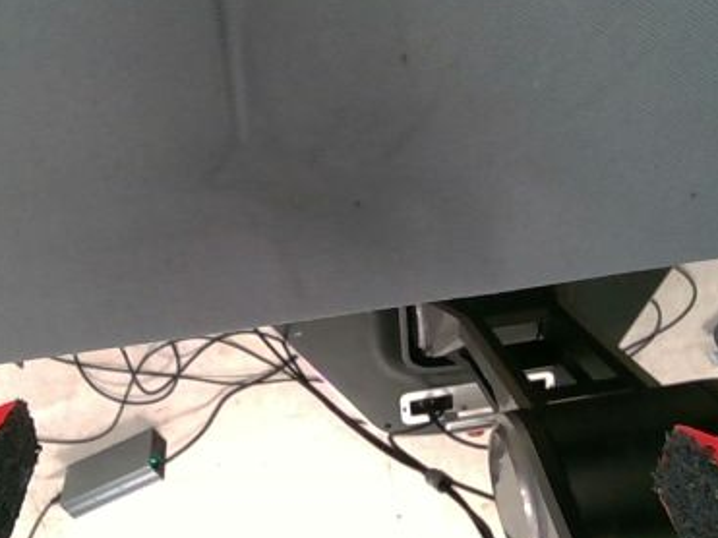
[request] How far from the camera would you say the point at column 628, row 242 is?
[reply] roughly 10.0 inches
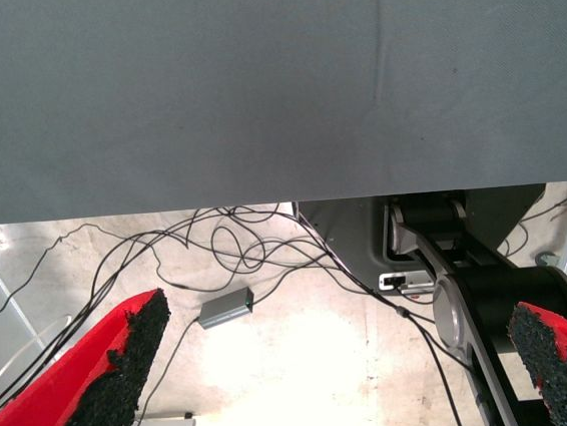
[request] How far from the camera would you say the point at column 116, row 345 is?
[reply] roughly 3.0 inches
